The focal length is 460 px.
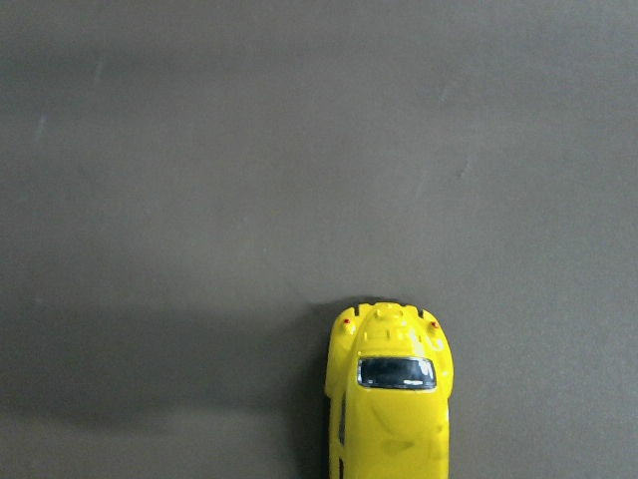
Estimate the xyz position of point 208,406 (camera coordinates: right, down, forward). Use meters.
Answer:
(-0.045, 0.068, 0.187)

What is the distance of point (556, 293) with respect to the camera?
189 mm

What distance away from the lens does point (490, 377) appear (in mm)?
188

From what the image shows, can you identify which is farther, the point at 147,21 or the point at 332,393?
the point at 147,21

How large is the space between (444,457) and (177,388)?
0.345 feet

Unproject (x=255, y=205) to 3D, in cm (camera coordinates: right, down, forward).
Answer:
(-2.6, -1.4, 18.9)

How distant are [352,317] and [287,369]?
0.038m

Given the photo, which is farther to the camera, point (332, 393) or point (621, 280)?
point (621, 280)

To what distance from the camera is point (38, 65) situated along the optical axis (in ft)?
0.623

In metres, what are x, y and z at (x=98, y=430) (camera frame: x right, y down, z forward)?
(-0.090, 0.078, 0.186)

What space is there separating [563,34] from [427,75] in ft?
0.197

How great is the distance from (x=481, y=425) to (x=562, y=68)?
0.151 m

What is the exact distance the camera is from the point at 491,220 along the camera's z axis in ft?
0.622

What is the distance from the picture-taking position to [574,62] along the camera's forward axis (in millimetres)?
192

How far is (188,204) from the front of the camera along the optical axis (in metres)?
0.189

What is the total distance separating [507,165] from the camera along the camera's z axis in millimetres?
190

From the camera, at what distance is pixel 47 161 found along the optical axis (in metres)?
0.189

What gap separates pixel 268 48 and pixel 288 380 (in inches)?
5.38

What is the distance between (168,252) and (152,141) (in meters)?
0.046

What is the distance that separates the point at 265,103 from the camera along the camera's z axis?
190 millimetres
